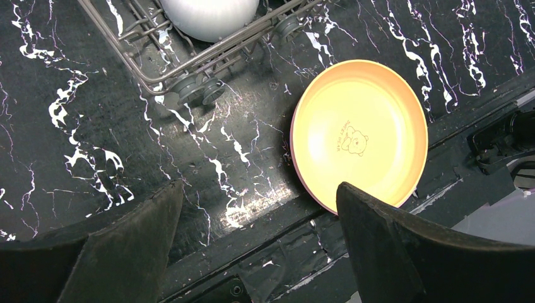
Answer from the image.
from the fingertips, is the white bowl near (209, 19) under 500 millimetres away Yes.
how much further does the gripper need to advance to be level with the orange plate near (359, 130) Around 6.9 inches forward.
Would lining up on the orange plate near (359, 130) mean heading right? Yes.
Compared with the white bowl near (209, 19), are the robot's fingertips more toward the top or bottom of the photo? The robot's fingertips are closer to the bottom edge than the white bowl near (209, 19).
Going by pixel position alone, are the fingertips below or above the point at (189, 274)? The fingertips appear above the point at (189, 274) in the image.
